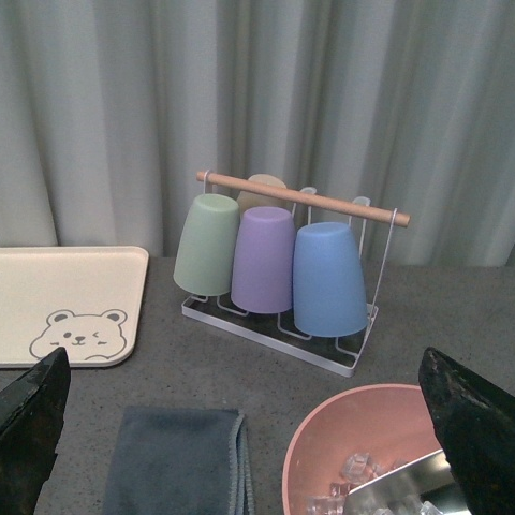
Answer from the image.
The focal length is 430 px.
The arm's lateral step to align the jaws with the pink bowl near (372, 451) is 5.2 inches to the right.
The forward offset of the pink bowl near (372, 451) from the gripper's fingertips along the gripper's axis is 5.8 inches.
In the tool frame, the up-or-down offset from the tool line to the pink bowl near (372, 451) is 9.3 inches down.
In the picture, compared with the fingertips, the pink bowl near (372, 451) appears lower.
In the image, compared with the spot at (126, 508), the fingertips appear higher.
